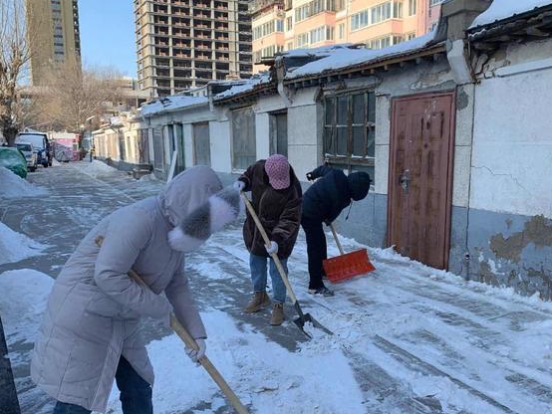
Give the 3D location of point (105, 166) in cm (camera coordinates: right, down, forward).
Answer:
(-1115, -261, 3301)

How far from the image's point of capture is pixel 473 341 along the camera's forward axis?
155 inches

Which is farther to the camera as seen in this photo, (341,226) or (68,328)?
(341,226)

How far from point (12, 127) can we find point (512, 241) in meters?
30.7

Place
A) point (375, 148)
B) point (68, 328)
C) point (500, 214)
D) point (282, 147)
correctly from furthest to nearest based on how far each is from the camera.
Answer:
point (282, 147) > point (375, 148) > point (500, 214) > point (68, 328)

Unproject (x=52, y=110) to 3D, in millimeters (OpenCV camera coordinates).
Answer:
(-24287, -10411, 55430)

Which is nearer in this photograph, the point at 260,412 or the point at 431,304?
the point at 260,412

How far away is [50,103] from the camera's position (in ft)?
180

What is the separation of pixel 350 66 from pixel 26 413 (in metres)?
6.14

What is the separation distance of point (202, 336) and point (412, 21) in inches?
1504

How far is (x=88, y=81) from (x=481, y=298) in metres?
56.9

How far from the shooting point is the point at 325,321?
14.7 ft

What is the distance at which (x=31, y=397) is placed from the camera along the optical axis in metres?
3.29

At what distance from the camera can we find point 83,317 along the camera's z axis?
2.08 meters

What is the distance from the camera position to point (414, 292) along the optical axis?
5.33 meters

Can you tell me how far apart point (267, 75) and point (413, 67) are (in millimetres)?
5876

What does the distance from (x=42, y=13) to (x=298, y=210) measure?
3158cm

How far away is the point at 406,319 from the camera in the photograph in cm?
445

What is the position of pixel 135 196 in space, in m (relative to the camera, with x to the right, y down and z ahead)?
(-4.44, -0.32, 15.84)

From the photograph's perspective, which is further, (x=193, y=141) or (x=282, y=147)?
(x=193, y=141)

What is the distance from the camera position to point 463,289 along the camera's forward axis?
5415 millimetres

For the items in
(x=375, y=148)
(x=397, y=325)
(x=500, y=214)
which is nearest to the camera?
(x=397, y=325)

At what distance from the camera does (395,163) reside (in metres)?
6.93
